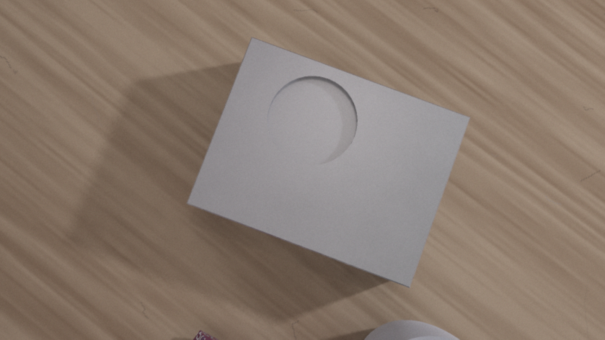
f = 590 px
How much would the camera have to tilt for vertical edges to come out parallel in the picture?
85°
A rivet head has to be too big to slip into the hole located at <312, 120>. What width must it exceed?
3.9 centimetres
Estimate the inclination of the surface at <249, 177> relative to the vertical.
90°
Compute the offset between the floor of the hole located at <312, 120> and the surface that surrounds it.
0.4 centimetres
